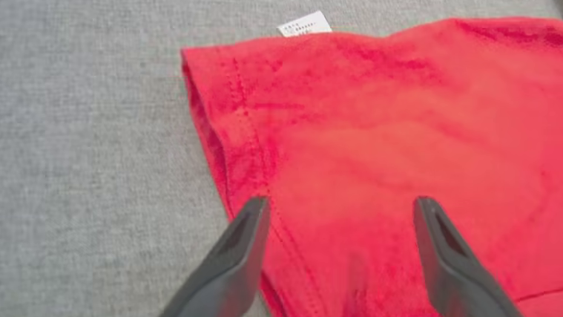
Seen from the camera, of the surface at [379, 223] and the surface at [467, 119] the further one is the surface at [467, 119].
From the viewpoint of this photo, the surface at [92, 229] is 0.140m away.
Weighing the surface at [1, 298] against the surface at [394, 87] for camera distance, the nearer is the surface at [1, 298].
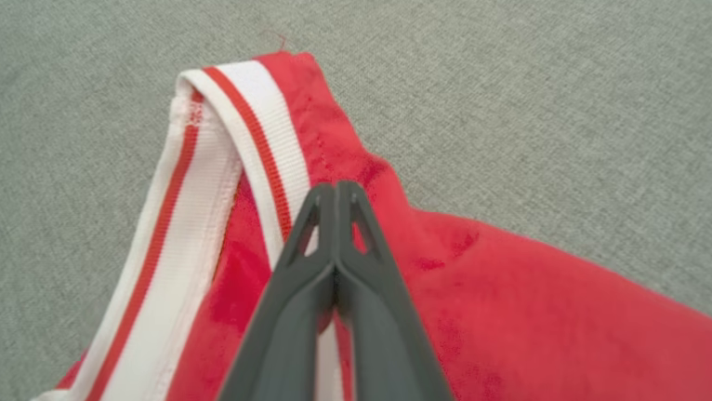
Seen from the camera, of the surface at [675, 41] and the surface at [6, 13] the further one is the surface at [6, 13].
From the viewpoint of this photo, the surface at [591, 46] is 0.188m away.
Weighing the surface at [36, 368] against the surface at [226, 10] for camera distance, the nearer is the surface at [36, 368].
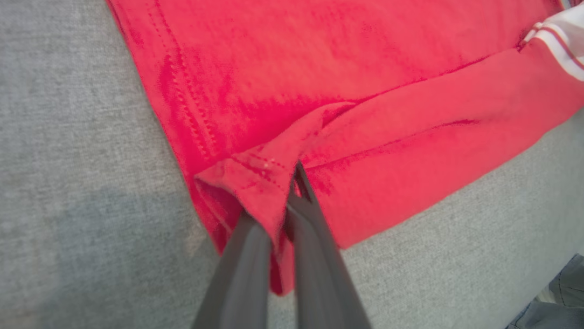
Seen from the camera, of the surface at [269, 143] and the surface at [431, 234] the further one is the surface at [431, 234].
From the viewpoint of this photo, the surface at [381, 28] is 0.142m away.
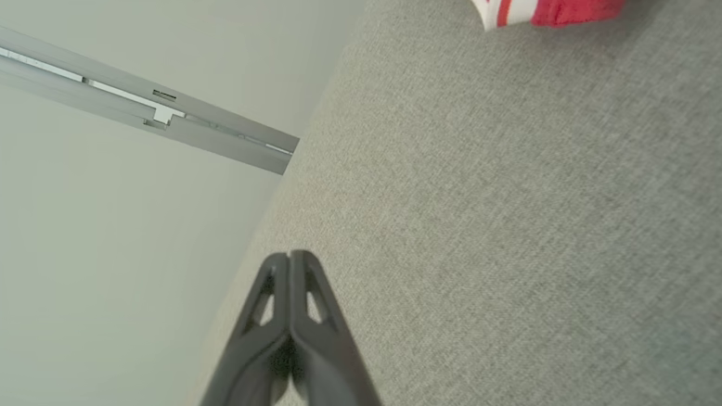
Seen from the camera, of the surface at [143, 173] and the surface at [525, 189] the further one is the surface at [143, 173].
From the viewpoint of this photo, the surface at [26, 256] is 0.715m away.
